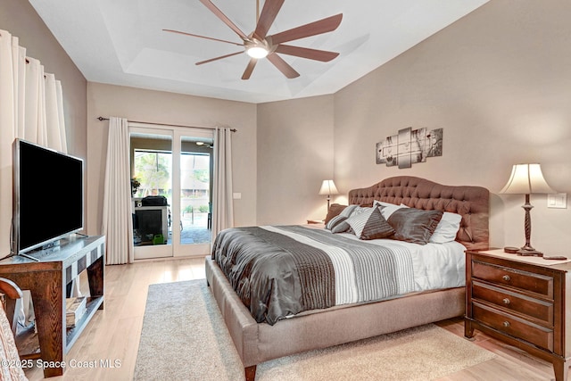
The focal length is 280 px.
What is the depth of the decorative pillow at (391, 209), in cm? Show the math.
Edge pixels: (373, 202), (409, 207)
Actual size ≈ 43.5 cm
Size in pixels = √((409 − 373)² + (207 − 202)²) = 36 px
Depth = focal length × actual size / size in pixels = 280 × 43.5 / 36 = 338.3 cm
